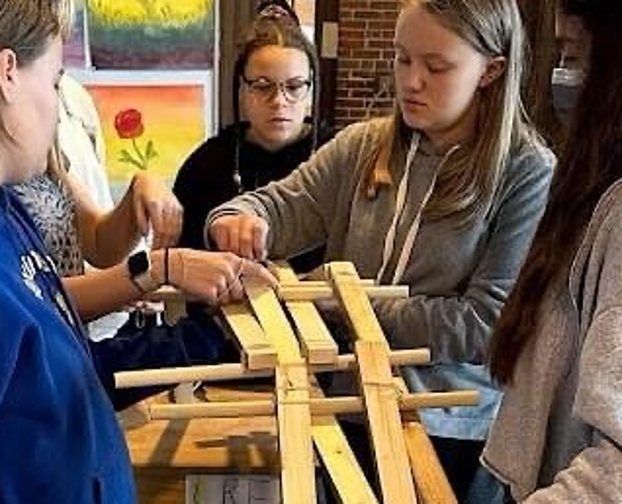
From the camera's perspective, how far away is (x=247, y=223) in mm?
1611

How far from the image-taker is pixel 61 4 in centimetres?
116

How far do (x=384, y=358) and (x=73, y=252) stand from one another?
578 mm

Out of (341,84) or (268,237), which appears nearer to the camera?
(268,237)

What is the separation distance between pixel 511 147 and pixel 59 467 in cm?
85

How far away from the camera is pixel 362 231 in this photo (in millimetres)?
1664

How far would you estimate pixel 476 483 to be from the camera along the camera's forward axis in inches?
66.5

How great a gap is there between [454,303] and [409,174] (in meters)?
0.24

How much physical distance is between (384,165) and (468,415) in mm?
417

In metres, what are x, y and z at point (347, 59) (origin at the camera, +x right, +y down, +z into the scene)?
(0.24, -1.27, 6.82)

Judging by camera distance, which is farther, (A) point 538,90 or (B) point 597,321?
(A) point 538,90

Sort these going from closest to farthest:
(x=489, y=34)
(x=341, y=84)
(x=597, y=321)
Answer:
(x=597, y=321), (x=489, y=34), (x=341, y=84)

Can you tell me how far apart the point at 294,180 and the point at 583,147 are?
76 centimetres

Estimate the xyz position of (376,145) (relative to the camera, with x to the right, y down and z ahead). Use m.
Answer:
(0.11, -0.17, 1.68)

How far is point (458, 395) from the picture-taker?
131 cm

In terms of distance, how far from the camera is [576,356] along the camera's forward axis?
1.07 metres

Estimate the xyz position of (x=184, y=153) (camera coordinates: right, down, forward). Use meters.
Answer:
(-0.38, -0.29, 3.06)

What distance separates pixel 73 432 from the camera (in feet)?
3.33

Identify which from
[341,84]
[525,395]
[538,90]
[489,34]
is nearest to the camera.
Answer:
[525,395]

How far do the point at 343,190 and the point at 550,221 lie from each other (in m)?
0.67

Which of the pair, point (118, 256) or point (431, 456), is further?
point (118, 256)

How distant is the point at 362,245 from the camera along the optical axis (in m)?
1.66

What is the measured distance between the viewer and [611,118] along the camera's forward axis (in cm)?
102
